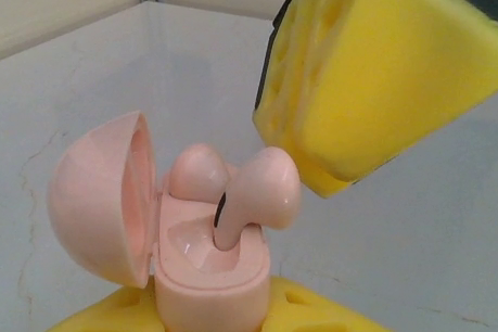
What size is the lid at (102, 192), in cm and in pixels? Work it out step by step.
True size ≈ 2.8 cm
Edges: (102, 126), (102, 277)
Size in the image = 277 − 126 = 151 px
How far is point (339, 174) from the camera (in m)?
0.080
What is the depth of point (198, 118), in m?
0.435
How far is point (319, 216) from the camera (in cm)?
31.4
